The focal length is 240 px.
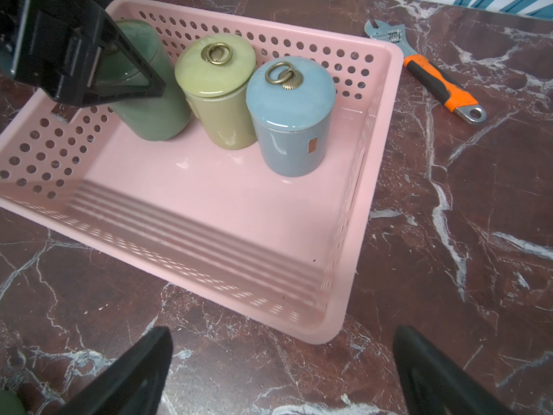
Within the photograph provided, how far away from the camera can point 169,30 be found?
0.978ft

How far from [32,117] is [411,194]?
0.401 meters

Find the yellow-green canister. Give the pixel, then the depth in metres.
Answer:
(216, 91), 0.215 metres

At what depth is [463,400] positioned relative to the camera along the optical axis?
0.199 ft

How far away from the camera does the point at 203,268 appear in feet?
0.823

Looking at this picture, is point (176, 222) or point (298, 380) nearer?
point (298, 380)

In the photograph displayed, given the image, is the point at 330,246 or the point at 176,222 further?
the point at 176,222

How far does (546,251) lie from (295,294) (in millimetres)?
250

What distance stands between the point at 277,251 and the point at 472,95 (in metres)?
0.307

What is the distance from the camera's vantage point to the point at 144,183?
11.48 inches

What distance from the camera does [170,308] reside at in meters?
0.243

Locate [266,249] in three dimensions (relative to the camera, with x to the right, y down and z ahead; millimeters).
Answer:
(-10, 41, 251)

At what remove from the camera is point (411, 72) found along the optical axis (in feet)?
1.018

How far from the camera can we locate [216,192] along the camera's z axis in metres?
0.278

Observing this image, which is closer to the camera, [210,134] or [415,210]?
[415,210]

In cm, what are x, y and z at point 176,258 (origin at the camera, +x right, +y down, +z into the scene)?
(-10.8, 5.1, 25.7)

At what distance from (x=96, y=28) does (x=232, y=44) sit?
10.9cm

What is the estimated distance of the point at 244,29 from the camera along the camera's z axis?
0.261 m
